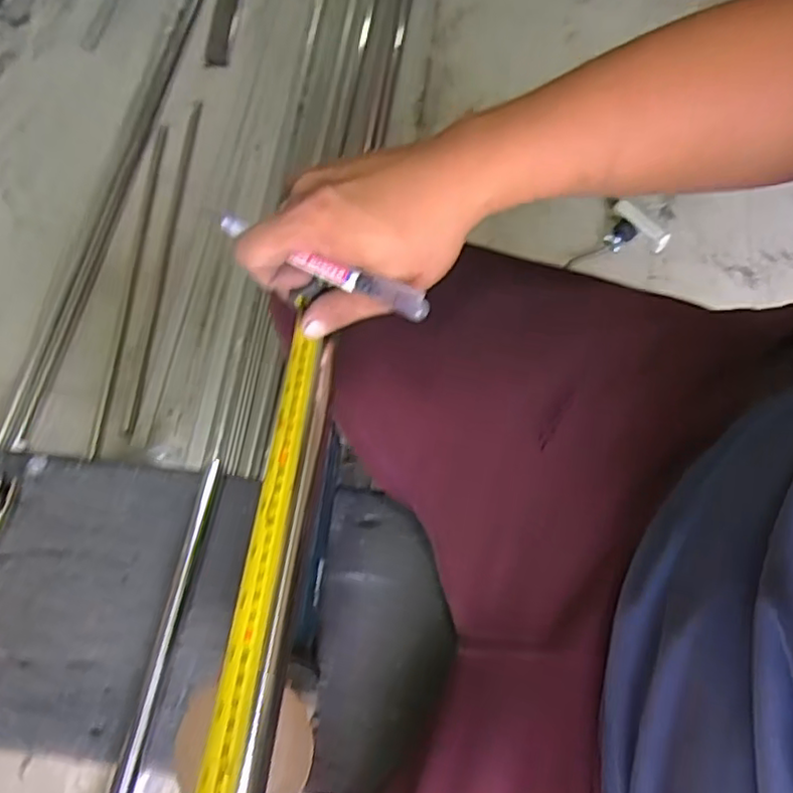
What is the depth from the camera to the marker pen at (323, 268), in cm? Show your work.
Opposite edges: (219, 222), (429, 311)
True size across the line of sight ≈ 13.5 cm
Size in the image = √((429 − 219)² + (311 − 222)²) = 228 px
Focal length ≈ 650 px
Distance = focal length × true size / size in the image = 650 × 13.5 / 228 = 38.5 cm
